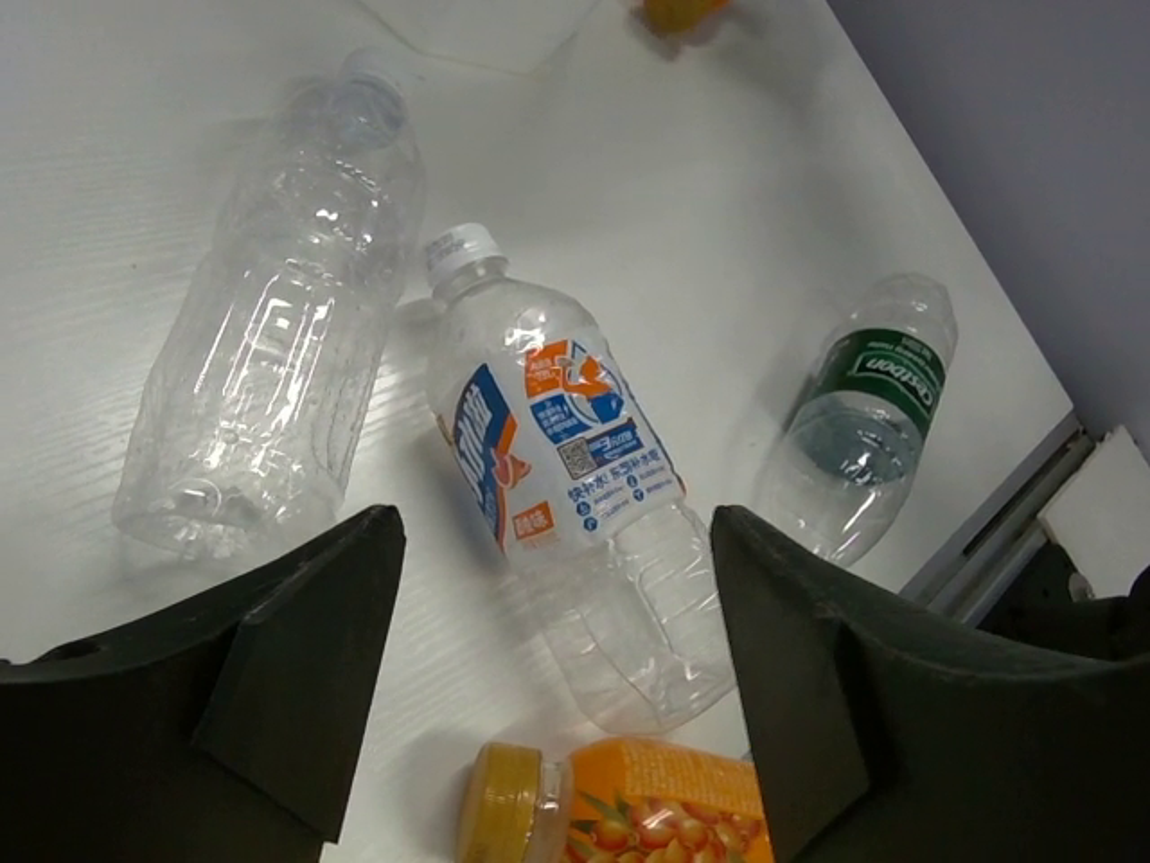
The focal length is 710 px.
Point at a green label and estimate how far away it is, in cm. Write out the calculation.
Pixel: (884, 364)
Opposite edges: (830, 354), (940, 393)
Span in the image = sqrt((940 - 830)^2 + (393 - 354)^2) = 117 px
Real span: about 5.7 cm
Depth = focal length * real span / span in the image = 710 * 5.7 / 117 = 34.6 cm
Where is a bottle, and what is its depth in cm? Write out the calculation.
Pixel: (568, 471)
Opposite edges: (448, 232), (692, 715)
Span in the image = sqrt((692 - 448)^2 + (715 - 232)^2) = 541 px
Real span: about 19.1 cm
Depth = focal length * real span / span in the image = 710 * 19.1 / 541 = 25.1 cm
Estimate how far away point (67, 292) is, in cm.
23.1
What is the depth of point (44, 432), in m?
0.215
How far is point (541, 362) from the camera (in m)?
0.239
